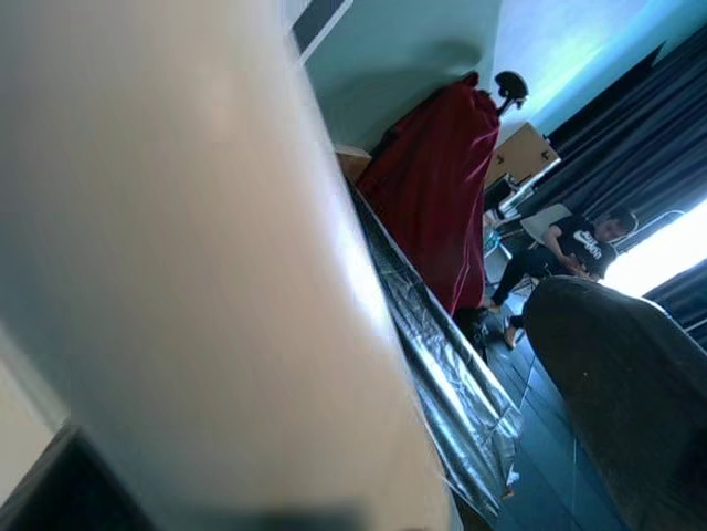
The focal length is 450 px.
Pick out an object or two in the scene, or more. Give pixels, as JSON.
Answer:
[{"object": "seated person", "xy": [574, 249]}]

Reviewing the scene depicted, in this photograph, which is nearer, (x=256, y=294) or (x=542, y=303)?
(x=256, y=294)

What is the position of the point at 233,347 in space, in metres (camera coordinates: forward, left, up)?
(0.056, 0.015, -0.010)

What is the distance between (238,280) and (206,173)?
1.5 cm

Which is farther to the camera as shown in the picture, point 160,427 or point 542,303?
point 542,303

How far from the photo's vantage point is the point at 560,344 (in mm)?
84

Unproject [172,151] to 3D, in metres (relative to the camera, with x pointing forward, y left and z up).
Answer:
(0.058, 0.024, 0.015)

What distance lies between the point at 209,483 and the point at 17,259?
0.034 m

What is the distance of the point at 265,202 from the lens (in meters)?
0.067

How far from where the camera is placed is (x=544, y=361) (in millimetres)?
90

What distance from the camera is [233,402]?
5.6 centimetres

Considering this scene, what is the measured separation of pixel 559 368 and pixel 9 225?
89 mm

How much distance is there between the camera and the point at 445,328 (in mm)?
855

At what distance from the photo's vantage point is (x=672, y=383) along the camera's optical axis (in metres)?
0.062

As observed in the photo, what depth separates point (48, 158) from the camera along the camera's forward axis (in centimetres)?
5.0

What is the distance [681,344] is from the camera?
6.3 centimetres

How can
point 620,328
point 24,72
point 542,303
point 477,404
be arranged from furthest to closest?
point 477,404
point 542,303
point 620,328
point 24,72
